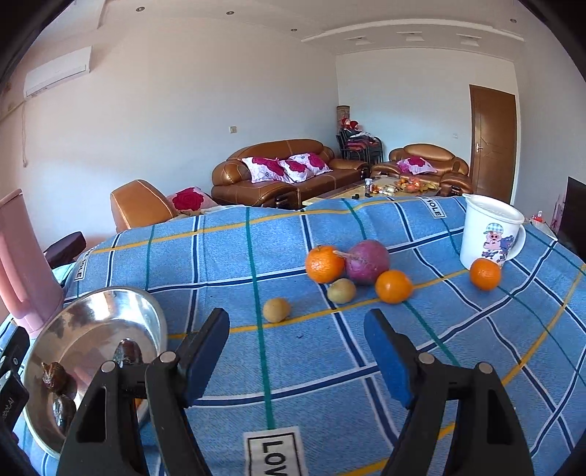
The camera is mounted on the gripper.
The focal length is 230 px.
Depth of the spot at pixel <444, 292> from the viewer? Approx. 0.22 m.
camera-to-spot at pixel <418, 103> minus camera-to-spot at pixel <118, 264>? Approx. 2.55 m.
the spot at pixel <173, 174> further from lens than the spot at pixel <273, 90>
Return a boolean. False
What's the depth to the spot at pixel <343, 151>? Approx. 3.69 m.
What distance separates the spot at pixel <402, 92> from the camera? Approx. 2.89 m.
The spot at pixel <402, 92> is how far from the spot at pixel <118, 264>? Approx. 4.43 m.
How far do you reckon the spot at pixel <173, 174> is from the spot at pixel <343, 151>? Approx. 2.88 m.
